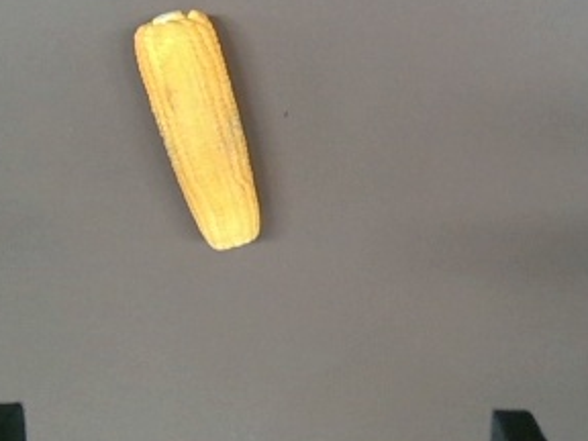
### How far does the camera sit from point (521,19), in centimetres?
49.3 centimetres

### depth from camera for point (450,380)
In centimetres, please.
59.0 centimetres

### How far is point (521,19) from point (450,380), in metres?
0.266 metres

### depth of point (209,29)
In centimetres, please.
48.2 centimetres

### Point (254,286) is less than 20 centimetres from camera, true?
no

